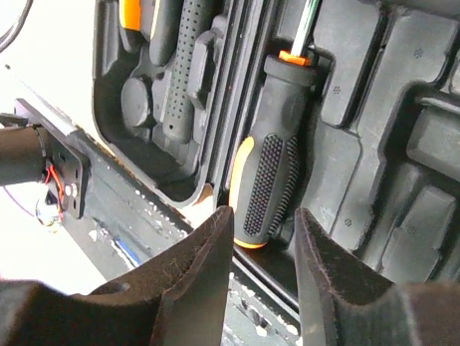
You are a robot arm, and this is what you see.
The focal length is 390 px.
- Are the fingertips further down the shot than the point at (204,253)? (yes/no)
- No.
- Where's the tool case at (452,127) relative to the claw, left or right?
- Right.
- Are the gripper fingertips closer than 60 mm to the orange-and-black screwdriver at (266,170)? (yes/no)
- Yes.
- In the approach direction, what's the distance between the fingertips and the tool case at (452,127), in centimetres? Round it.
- About 2 cm.
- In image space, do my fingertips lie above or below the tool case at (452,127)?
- Below.
